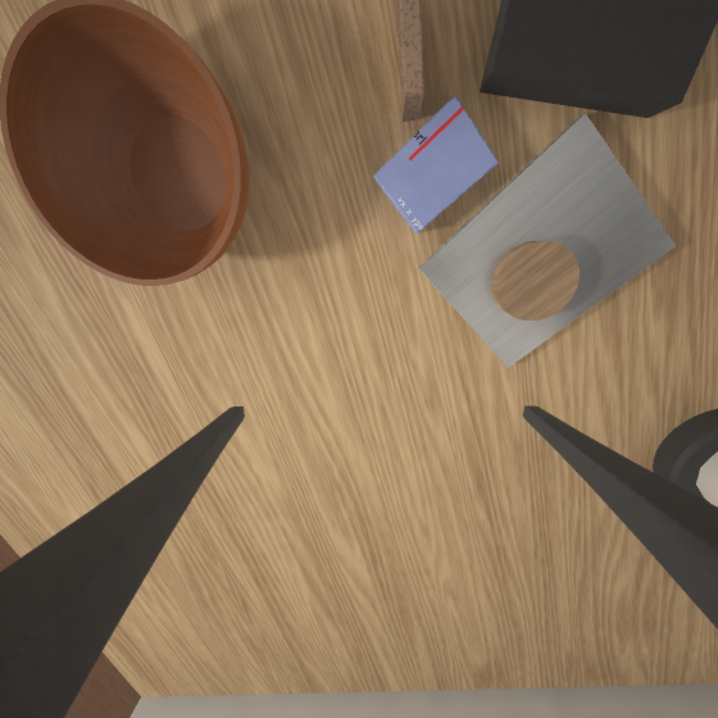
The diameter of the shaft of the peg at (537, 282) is 4.9 centimetres.
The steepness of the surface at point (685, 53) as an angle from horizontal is 0 degrees.
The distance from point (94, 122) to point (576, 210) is 29.8 centimetres.
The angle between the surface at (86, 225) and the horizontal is 67 degrees.
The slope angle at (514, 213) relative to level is 0 degrees.
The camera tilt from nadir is 22 degrees.
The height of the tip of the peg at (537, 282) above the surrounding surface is 1.1 centimetres.
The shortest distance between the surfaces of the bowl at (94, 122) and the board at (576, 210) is 11.3 centimetres.
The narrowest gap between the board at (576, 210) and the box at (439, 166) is 1.4 centimetres.
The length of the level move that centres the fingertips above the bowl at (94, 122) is 17.2 centimetres.
